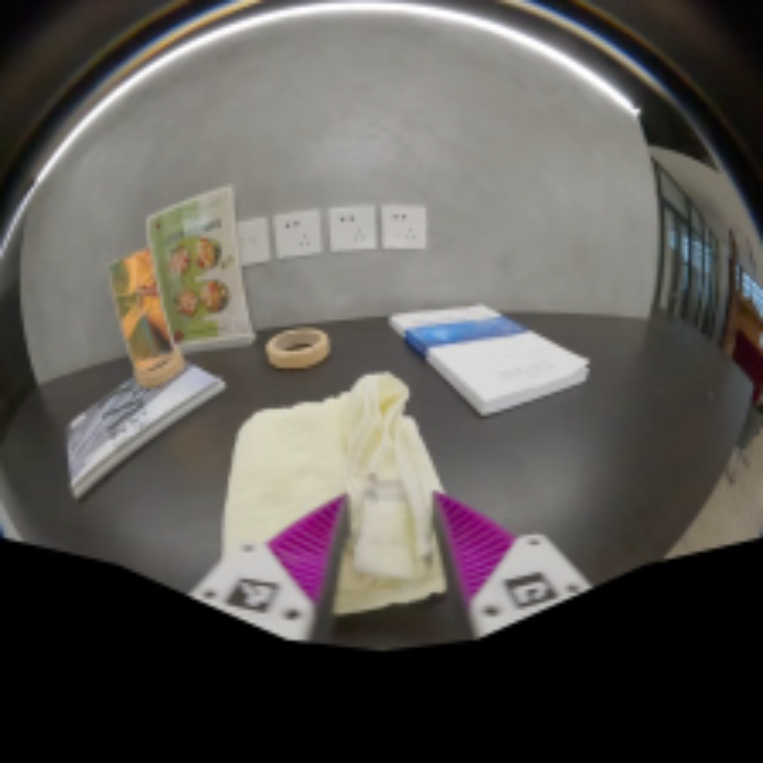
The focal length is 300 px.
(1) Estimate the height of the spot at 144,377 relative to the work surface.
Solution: 2.9cm
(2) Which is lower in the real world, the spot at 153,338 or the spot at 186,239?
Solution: The spot at 153,338
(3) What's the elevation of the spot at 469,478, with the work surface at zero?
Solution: 0.0cm
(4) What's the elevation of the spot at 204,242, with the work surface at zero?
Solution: 21.1cm
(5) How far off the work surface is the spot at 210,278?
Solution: 14.0cm
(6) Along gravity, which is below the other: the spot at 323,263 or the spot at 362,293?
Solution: The spot at 362,293
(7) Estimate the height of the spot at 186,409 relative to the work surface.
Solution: 0.0cm
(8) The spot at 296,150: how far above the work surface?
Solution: 36.9cm
